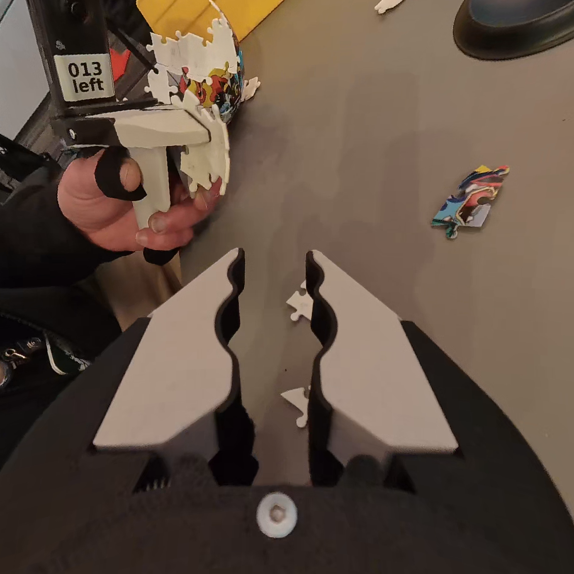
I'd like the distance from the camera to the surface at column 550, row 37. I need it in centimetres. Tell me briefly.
18.5cm or so.
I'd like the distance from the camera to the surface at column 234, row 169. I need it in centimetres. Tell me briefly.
32.2cm or so.
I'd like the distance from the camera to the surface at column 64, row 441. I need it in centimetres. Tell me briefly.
6.2cm or so.
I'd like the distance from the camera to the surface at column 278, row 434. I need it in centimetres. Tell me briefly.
20.3cm or so.
